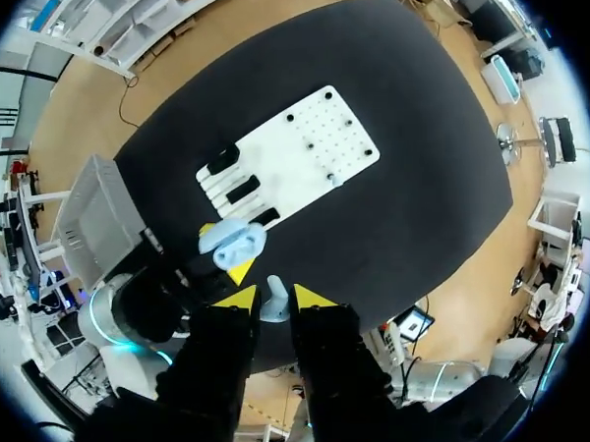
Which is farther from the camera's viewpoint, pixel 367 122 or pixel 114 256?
pixel 114 256

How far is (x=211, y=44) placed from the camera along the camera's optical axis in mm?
907

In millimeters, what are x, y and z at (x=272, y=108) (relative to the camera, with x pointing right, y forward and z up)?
(-37, 325, 197)

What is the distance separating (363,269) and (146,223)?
466mm

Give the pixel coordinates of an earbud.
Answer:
(272, 301)

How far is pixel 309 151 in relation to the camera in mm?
333

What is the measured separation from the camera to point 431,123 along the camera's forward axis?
1.037ft

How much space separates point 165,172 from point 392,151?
43.8 centimetres

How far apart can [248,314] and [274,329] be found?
14.97 inches

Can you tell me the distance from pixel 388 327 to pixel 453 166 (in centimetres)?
47.8

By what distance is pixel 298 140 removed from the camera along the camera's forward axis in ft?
1.08

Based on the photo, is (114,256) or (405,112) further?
(114,256)

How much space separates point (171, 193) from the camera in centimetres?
35.9

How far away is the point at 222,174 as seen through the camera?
13.49 inches

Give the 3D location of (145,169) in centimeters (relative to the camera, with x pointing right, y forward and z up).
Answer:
(-31.9, 35.0, 10.8)

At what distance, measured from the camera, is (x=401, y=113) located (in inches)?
12.45

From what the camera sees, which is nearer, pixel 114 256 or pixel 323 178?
pixel 323 178

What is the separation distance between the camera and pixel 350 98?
316 millimetres
